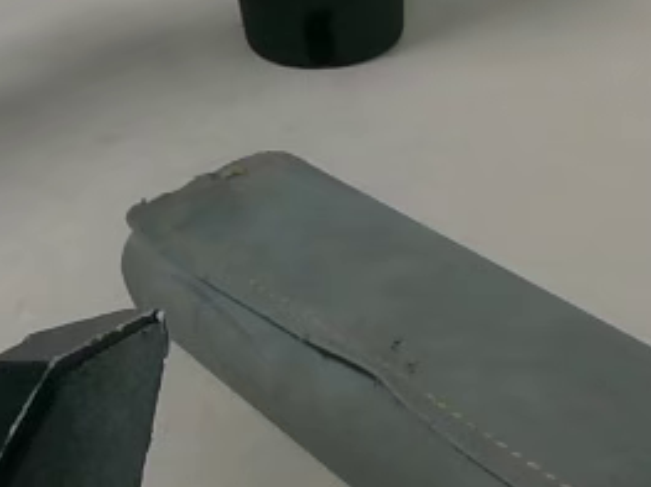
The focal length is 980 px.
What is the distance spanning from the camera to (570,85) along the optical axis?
12.45 inches

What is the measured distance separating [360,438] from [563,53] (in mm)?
201

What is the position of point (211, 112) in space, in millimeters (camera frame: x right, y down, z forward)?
(-37, -43, 321)

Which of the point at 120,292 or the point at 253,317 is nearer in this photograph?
the point at 253,317

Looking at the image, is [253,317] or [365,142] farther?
[365,142]

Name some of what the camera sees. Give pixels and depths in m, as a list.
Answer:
- matte grey rectangular case (476, 416): 0.165 m

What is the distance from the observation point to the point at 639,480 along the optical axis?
0.150 meters

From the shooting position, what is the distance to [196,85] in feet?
1.108

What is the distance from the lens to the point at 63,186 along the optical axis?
292 millimetres

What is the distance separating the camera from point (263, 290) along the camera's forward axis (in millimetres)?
199

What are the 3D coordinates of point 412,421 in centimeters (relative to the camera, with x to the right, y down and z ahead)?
(1.5, 3.1, 17.0)

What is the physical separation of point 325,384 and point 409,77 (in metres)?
0.170

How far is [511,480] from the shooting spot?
15.5 cm

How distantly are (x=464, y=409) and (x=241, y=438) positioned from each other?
5.8cm

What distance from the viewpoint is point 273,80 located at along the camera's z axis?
33.7 cm

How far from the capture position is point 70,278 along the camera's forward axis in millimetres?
255

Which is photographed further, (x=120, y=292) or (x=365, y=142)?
(x=365, y=142)

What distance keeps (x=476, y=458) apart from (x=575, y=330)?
35 mm
